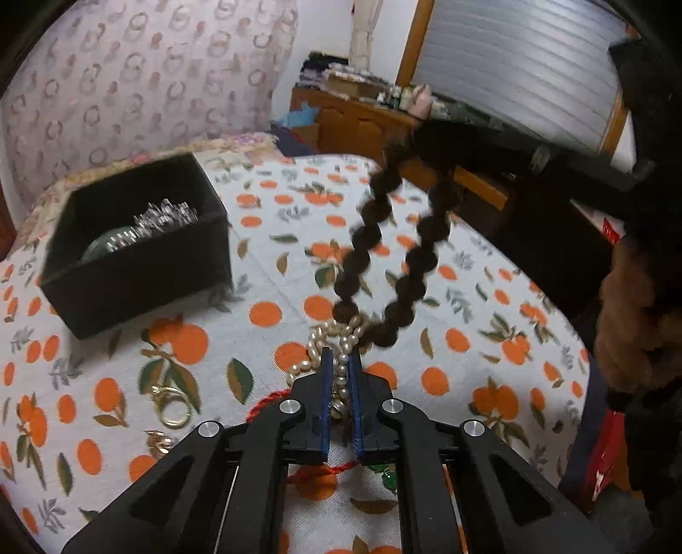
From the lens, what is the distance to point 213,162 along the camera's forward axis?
92.7 centimetres

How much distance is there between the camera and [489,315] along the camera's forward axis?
0.211 metres

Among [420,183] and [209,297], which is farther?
[420,183]

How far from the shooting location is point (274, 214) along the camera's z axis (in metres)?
0.241

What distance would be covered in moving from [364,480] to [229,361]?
3.87 inches

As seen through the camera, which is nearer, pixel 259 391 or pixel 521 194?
pixel 259 391

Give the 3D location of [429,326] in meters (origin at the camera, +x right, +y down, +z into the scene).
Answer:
(0.066, 0.027, 0.187)

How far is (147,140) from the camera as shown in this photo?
126.4 cm

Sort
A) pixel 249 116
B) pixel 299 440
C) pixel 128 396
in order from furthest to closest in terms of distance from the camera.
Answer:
pixel 249 116, pixel 128 396, pixel 299 440

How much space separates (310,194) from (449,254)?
0.549 ft

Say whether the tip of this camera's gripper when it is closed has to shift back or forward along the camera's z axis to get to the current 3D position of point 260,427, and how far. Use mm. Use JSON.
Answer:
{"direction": "back", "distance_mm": 64}

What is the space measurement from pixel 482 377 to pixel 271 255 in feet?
0.613

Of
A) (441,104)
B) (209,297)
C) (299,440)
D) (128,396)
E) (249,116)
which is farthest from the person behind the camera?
(249,116)

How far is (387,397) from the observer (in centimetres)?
8.7

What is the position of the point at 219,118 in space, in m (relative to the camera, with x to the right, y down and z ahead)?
(-0.918, -1.306, 1.525)

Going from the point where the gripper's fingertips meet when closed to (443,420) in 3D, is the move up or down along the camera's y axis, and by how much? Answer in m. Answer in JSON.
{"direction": "down", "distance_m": 0.045}

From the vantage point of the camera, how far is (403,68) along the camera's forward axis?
54.24 inches

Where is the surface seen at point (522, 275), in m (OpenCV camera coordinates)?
(0.236, -0.019, 0.281)

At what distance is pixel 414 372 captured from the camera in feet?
0.520

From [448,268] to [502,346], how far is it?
0.308 ft

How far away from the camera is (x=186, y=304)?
0.504ft

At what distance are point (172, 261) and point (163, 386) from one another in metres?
0.072

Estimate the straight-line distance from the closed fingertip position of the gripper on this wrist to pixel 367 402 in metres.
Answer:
0.047

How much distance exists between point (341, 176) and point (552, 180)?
31.5 cm

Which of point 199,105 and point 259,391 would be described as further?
point 199,105

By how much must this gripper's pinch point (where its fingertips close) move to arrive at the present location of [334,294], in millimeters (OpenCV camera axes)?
(-4, -31, 58)

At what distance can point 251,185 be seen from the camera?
273mm
